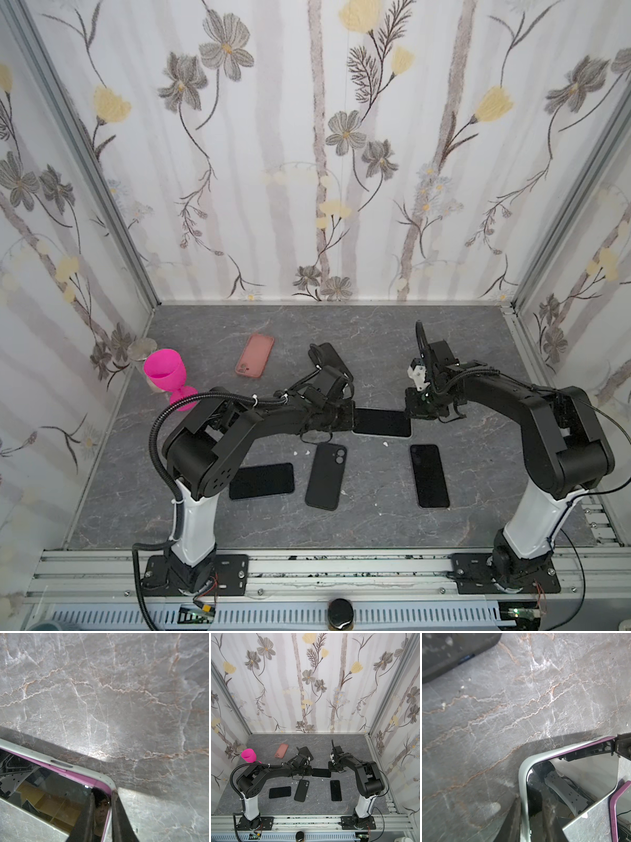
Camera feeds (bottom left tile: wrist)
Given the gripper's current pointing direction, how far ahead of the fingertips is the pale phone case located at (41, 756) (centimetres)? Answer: 3.1 centimetres
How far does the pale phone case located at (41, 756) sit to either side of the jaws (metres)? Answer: left by 0.056 metres
